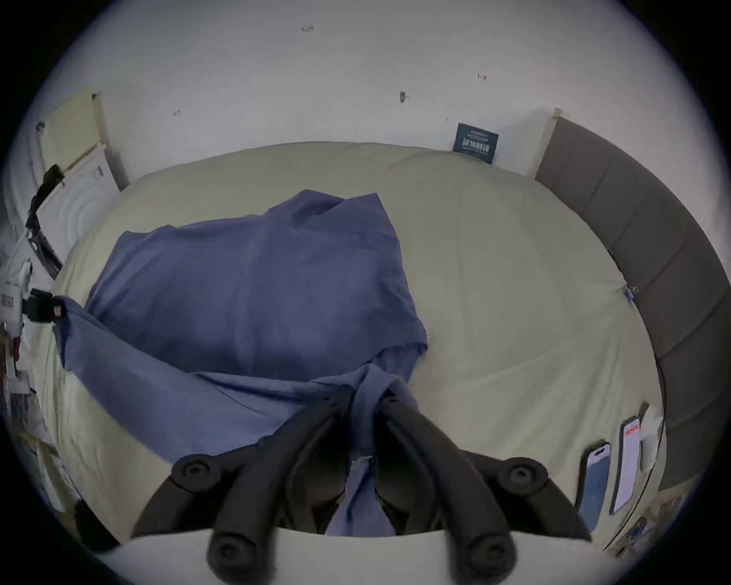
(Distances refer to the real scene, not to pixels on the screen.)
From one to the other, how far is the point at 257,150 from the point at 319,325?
2.532 feet

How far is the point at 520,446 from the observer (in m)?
0.141

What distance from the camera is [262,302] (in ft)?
0.705

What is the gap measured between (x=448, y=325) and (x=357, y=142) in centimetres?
76.5

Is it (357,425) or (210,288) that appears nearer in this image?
(357,425)

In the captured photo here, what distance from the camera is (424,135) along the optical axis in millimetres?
648

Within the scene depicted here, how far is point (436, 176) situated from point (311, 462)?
0.556 meters

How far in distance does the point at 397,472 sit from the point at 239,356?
7.03 inches

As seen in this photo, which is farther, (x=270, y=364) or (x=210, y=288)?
(x=210, y=288)

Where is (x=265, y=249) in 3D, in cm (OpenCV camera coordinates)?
(-12.6, -5.5, 25.2)

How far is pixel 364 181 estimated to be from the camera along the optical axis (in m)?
0.412

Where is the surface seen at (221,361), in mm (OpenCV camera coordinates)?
(-142, 67, 175)

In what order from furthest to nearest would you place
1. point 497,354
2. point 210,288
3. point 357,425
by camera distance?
point 210,288 > point 497,354 > point 357,425

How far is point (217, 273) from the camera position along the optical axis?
0.233 meters

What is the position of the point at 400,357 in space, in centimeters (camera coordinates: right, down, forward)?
(3.1, 5.9, 19.0)

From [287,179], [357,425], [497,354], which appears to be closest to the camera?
[357,425]

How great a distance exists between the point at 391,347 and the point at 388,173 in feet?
1.365

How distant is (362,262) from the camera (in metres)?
0.245

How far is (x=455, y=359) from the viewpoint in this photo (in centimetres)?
19.8

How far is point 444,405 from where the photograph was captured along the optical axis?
17.2cm

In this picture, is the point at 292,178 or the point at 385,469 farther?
the point at 292,178

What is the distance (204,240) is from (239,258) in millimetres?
97

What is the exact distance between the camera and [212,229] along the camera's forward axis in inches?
10.81
